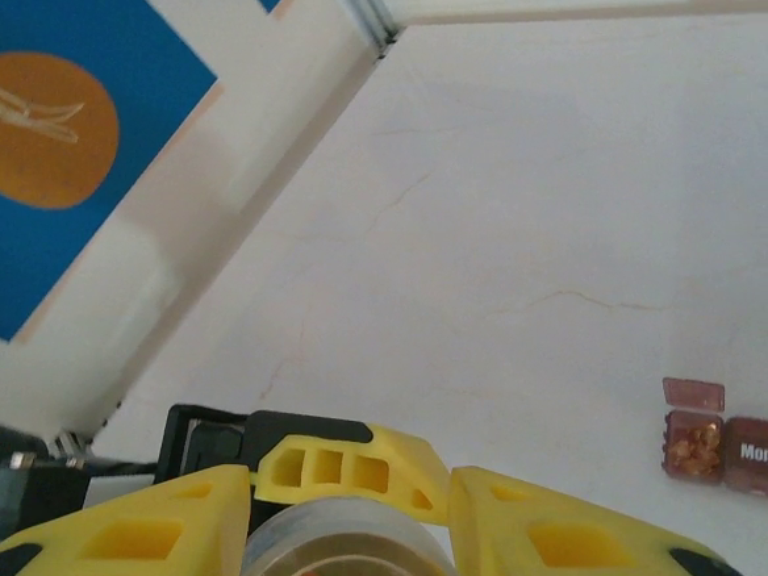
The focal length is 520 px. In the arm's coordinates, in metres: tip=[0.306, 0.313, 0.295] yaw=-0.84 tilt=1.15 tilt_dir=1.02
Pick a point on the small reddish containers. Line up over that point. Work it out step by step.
Small reddish containers: pixel (705, 445)
Where the gripper would land: (367, 496)
Gap right in the picture ≈ 0.072 m
Gap up in the picture ≈ 0.073 m
Picture right, in the arm's axes = (cos(yaw), sin(yaw)) = (cos(-0.84), sin(-0.84)) = (0.667, -0.745)
Picture up, in the arm's axes = (-sin(yaw), cos(yaw)) = (0.745, 0.667)
Move = gap right × picture right + gap up × picture up = 0.072 × (0.667, -0.745) + 0.073 × (0.745, 0.667) = (0.102, -0.005) m
Target = tip + move = (0.306, 0.313) + (0.102, -0.005) = (0.408, 0.308) m
Distance to move = √(0.102² + (-0.005)²) = 0.102 m
Lined up to begin with (within 0.02 m)? 0.102 ≥ 0.02, so no
